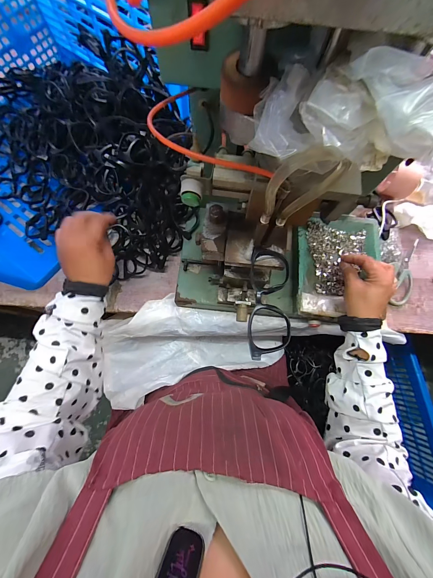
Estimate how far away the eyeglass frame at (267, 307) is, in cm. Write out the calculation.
Opposite edges: (260, 247), (260, 360)
Real size ≈ 13.2 cm
Size in pixels = 360 - 247 = 113 px
Focal length ≈ 250 px
Depth = focal length · real size / size in pixels = 250 · 13.2 / 113 = 29.2 cm
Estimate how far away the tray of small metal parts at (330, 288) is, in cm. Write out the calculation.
Opposite edges: (338, 219), (338, 317)
Real size ≈ 17.5 cm
Size in pixels = 317 - 219 = 98 px
Depth = focal length · real size / size in pixels = 250 · 17.5 / 98 = 44.6 cm
